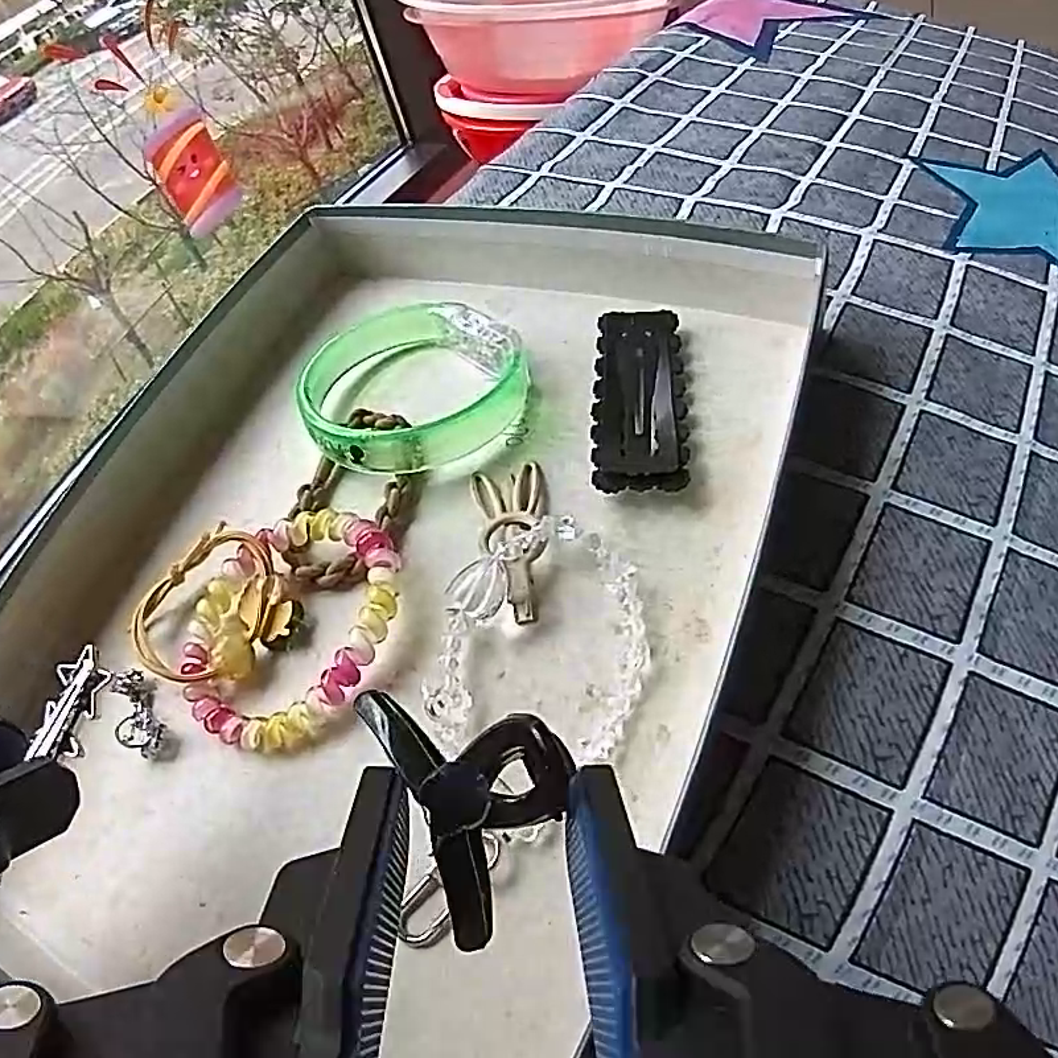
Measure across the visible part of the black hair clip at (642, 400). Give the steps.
Real span ≈ 2.9 cm
Endpoints: (593, 402), (687, 400)
Span in pixels = √((687 - 593)² + (402 - 400)²) = 94 px
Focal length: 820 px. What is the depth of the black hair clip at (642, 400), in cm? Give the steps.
Depth = focal length · real span / span in pixels = 820 · 2.9 / 94 = 25.3 cm
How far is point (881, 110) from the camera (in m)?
0.340
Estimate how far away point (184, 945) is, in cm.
18.4
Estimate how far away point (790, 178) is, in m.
0.313
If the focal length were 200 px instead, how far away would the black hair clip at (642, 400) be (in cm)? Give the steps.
Depth = focal length · real span / span in pixels = 200 · 2.9 / 94 = 6.2 cm
